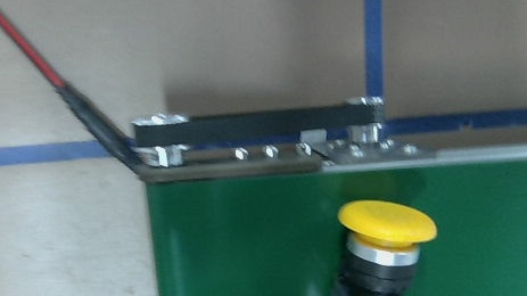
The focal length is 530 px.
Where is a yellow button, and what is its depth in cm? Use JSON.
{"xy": [385, 224], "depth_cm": 22.3}
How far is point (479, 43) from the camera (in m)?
0.296
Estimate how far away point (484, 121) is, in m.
0.306
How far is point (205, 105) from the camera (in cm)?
29.2
